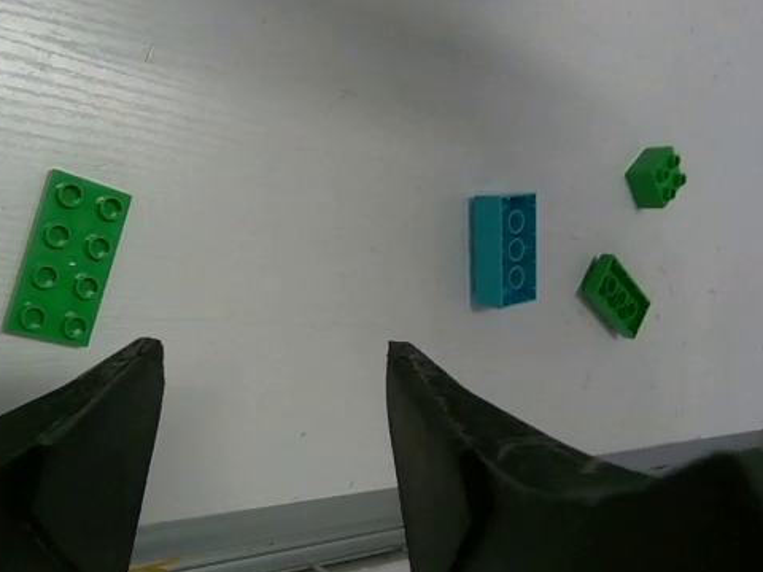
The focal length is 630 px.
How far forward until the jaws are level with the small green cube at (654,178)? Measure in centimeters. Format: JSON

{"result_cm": 24.7}

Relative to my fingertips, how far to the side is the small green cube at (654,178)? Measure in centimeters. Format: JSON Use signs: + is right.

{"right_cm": 25.1}

